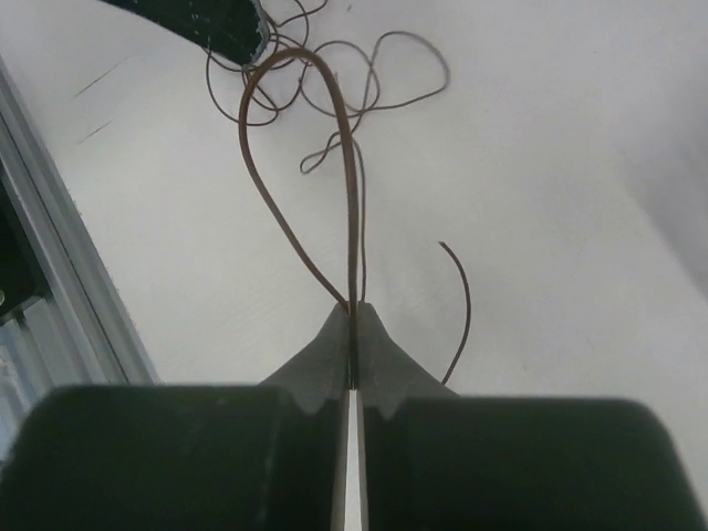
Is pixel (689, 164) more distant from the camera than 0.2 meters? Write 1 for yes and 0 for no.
1
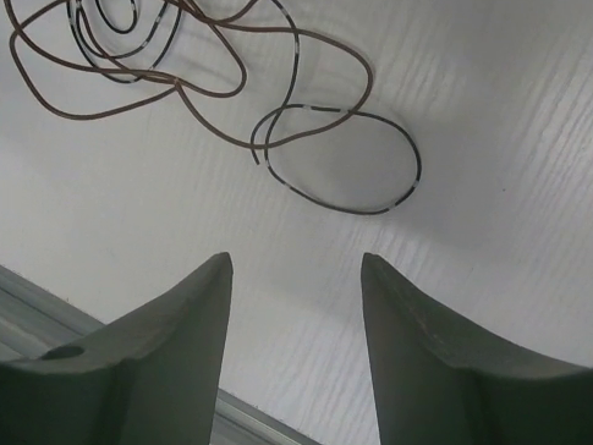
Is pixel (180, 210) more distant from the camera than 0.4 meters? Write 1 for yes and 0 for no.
0
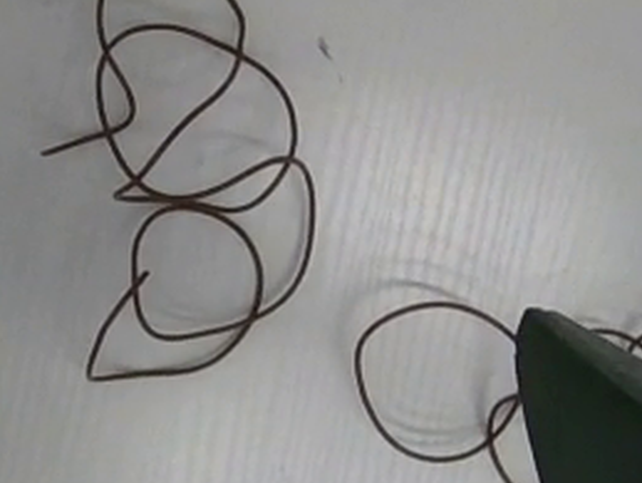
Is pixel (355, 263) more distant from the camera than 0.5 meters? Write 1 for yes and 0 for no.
0
